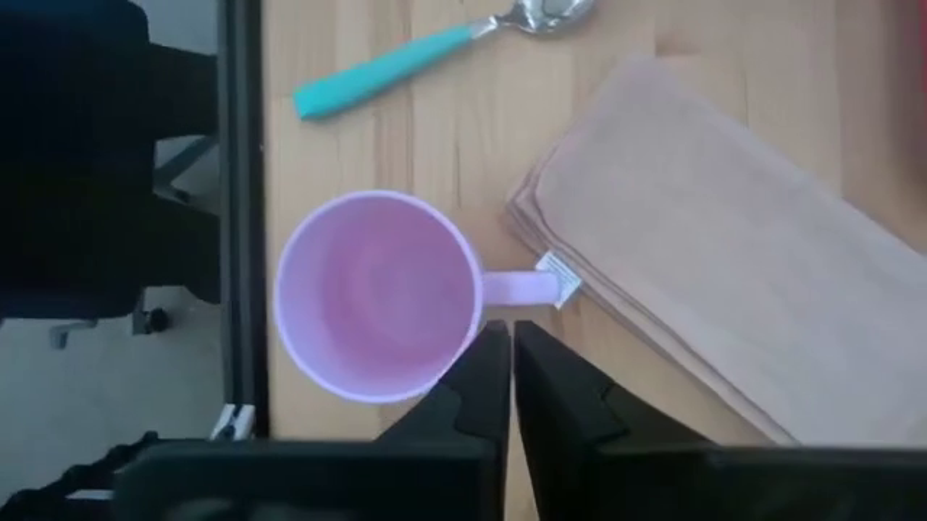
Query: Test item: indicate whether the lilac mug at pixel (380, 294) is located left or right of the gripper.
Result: left
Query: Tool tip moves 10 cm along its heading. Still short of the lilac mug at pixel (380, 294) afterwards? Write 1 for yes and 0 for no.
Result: 1
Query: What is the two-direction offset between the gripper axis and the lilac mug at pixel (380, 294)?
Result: left: 6.2 cm and down: 6.6 cm
